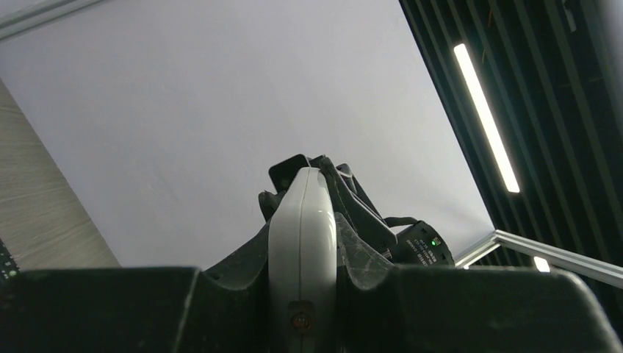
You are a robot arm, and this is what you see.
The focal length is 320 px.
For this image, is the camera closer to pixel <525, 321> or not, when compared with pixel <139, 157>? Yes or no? yes
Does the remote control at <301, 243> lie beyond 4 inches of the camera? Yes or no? no
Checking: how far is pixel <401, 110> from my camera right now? approximately 34.6 inches
